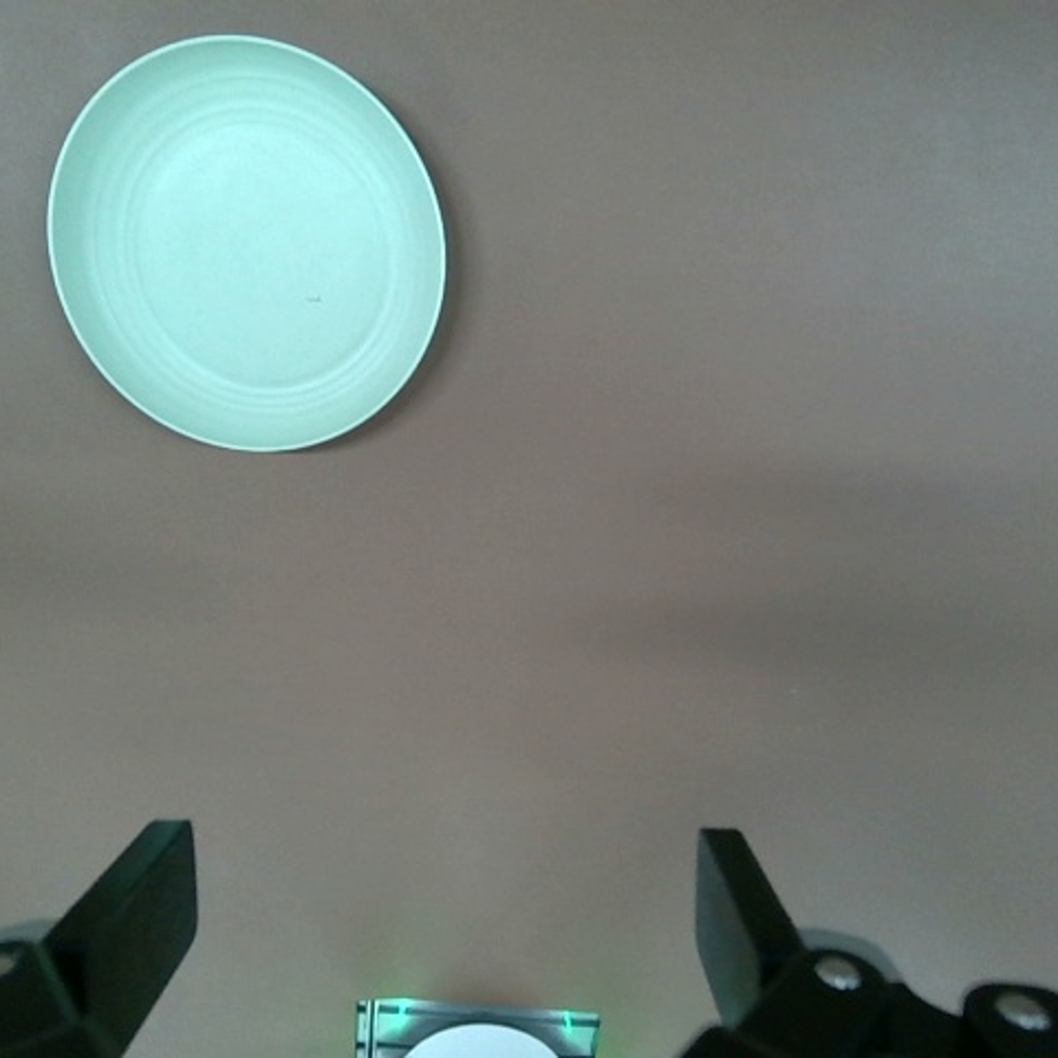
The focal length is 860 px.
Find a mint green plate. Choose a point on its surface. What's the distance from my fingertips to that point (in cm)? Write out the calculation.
Where the fingertips would meet: at (454, 843), depth ≈ 16.4 cm
Mint green plate: at (247, 236), depth ≈ 50.2 cm
Ahead = object depth - fingertip depth = 50.2 - 16.4 = 33.8 cm
Right of the fingertips ≈ -14.4 cm
Down from the fingertips ≈ -23.4 cm
Total distance = sqrt(ahead^2 + right^2 + down^2) = sqrt(33.8^2 + (-14.4)^2 + (-23.4)^2) = 43.6 cm
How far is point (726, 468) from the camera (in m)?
0.547
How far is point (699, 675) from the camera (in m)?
0.590
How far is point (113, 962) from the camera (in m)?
0.118
